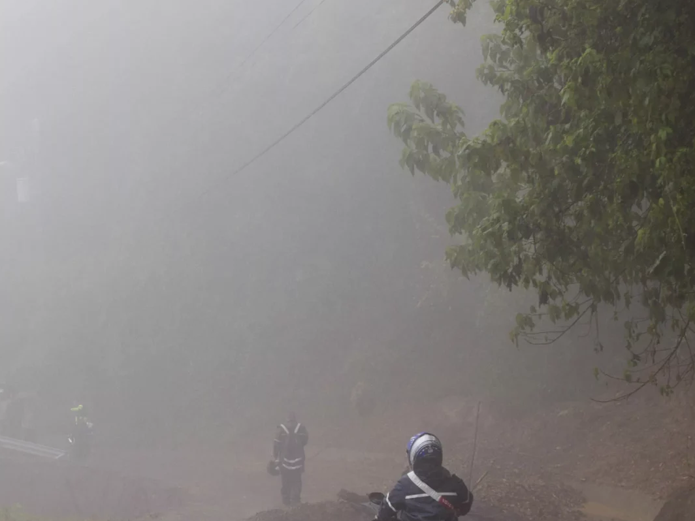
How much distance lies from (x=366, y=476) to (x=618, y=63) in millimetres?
18636

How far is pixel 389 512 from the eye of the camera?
9080mm

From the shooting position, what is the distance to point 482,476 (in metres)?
22.4

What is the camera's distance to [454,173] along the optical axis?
43.6ft

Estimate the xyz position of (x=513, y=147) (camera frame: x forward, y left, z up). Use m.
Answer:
(10.82, -1.56, 1.07)

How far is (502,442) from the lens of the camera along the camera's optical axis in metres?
26.8

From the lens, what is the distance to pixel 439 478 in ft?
29.2

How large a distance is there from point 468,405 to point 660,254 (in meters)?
19.5

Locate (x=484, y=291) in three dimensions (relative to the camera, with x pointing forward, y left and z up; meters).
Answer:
(30.54, -3.71, -0.91)

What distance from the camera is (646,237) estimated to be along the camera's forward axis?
884 cm

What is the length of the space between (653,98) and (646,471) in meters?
15.5

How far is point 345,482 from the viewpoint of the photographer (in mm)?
25443

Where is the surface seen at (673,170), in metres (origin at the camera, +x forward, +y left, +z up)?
(8.18, -2.30, 0.63)

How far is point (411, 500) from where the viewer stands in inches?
347

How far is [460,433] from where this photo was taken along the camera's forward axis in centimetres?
2781
